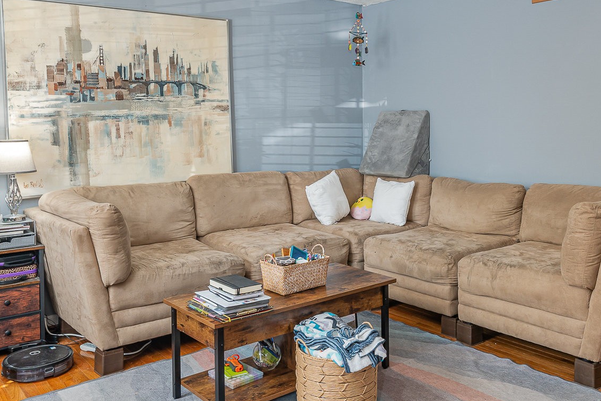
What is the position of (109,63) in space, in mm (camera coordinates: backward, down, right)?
(-4223, -965, -1325)

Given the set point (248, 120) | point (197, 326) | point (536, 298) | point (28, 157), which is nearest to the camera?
point (197, 326)

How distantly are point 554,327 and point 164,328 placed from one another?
208cm

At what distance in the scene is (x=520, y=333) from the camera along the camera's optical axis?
10.7 ft

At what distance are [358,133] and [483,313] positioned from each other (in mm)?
2675

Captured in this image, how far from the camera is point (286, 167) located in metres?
5.27

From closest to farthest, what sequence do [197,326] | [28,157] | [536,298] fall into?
[197,326] < [536,298] < [28,157]

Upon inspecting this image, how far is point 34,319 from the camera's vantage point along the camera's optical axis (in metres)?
3.55

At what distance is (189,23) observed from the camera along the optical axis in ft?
14.9

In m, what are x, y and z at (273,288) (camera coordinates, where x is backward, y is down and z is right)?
(-2.86, 0.40, -0.12)

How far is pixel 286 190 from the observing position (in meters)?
4.89

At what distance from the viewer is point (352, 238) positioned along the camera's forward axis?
172 inches

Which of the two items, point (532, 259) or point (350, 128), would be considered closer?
point (532, 259)

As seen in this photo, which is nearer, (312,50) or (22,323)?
(22,323)

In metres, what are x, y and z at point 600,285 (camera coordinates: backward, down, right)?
(-2.82, 0.40, 1.44)

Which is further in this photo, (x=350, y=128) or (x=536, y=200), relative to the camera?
(x=350, y=128)

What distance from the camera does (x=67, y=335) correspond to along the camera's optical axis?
12.4ft

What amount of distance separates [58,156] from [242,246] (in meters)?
1.36

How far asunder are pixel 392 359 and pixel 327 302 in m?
0.68

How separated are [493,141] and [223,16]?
2.36 metres

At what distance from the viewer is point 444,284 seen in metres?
3.67

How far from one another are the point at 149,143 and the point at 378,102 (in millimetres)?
2202

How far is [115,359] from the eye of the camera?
3.29 metres
